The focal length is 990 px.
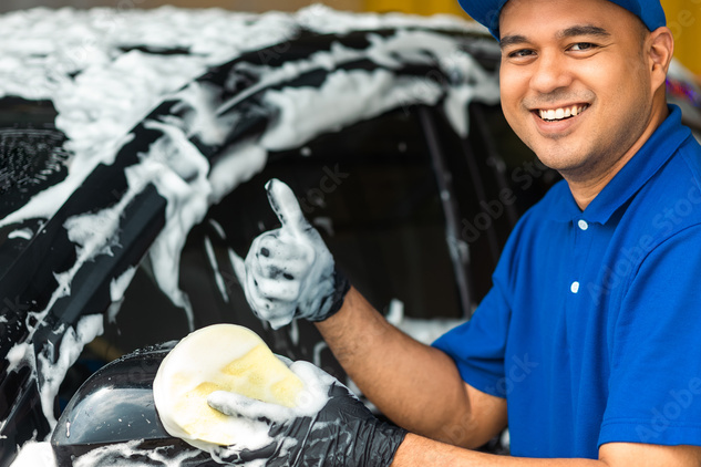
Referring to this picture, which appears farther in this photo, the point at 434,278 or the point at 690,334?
the point at 434,278

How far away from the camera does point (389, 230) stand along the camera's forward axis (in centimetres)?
172

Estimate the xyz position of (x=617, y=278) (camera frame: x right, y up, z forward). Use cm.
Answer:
(33, -6, 123)

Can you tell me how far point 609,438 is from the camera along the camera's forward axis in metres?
1.11

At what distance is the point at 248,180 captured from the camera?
58.3 inches

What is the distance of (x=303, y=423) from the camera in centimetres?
113

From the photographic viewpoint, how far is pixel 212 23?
187cm

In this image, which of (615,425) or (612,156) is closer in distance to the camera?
(615,425)

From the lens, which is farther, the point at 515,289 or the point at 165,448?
the point at 515,289

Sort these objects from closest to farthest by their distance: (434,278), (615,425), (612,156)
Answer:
(615,425) < (612,156) < (434,278)

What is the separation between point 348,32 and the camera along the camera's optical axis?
70.2 inches

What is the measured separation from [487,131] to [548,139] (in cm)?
62

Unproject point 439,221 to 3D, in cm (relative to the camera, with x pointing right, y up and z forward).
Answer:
(16, 2, 180)

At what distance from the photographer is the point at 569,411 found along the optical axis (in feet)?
4.46

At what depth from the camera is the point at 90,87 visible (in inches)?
62.0

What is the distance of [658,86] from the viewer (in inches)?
52.9

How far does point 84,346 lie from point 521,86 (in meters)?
0.66

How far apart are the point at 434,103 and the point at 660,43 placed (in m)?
0.58

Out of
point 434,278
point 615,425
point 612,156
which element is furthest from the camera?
point 434,278

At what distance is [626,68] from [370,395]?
610 millimetres

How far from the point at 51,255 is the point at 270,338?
36 cm

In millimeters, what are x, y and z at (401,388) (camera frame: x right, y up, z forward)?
(77, -235, 1500)

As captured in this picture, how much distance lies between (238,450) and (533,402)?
1.71 feet
